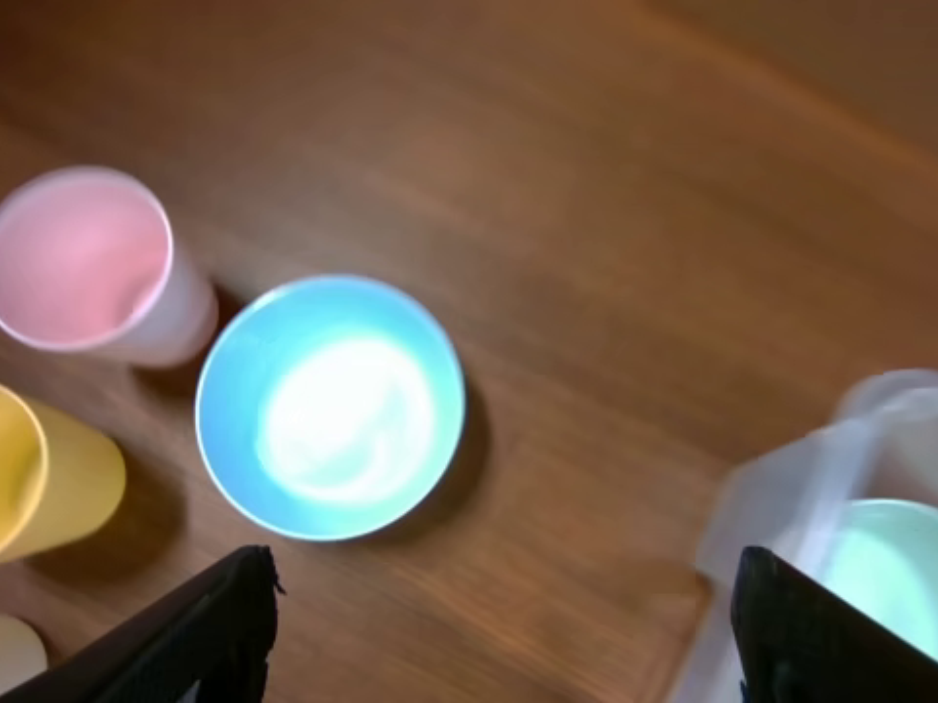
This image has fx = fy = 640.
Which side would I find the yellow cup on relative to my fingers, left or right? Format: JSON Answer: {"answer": "left"}
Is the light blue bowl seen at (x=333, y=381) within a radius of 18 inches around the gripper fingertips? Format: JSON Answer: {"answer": true}
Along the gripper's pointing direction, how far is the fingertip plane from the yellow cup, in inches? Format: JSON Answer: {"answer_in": 7}
